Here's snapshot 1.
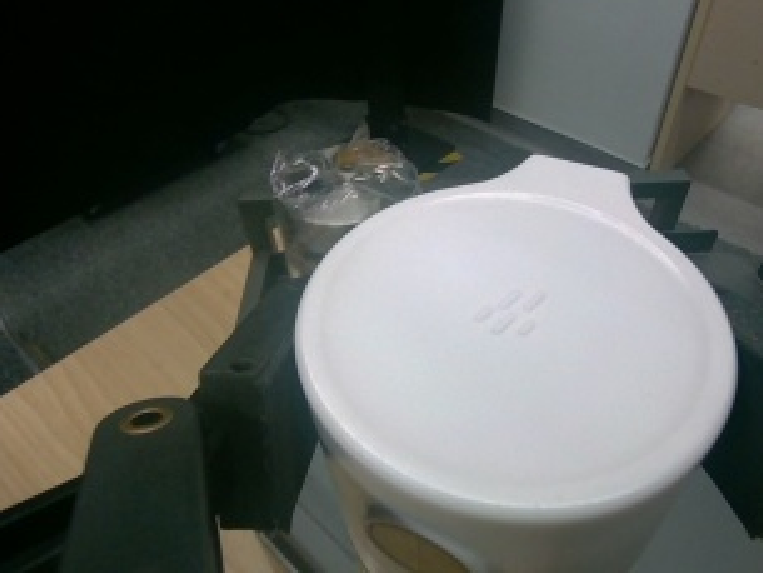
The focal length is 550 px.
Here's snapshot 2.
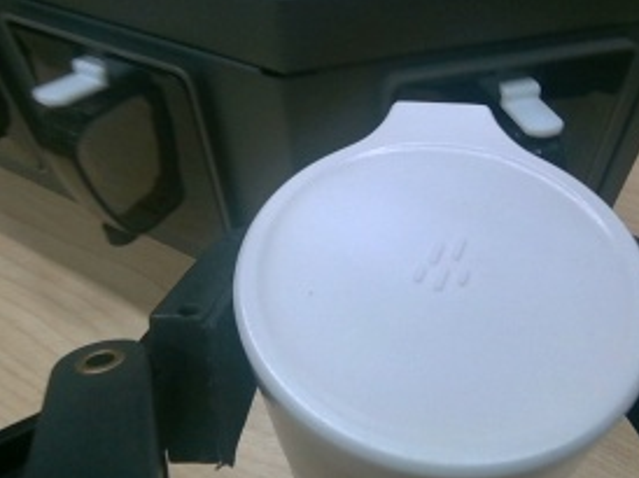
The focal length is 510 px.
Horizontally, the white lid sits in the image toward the right.
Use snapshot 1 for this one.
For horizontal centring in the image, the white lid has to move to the left.
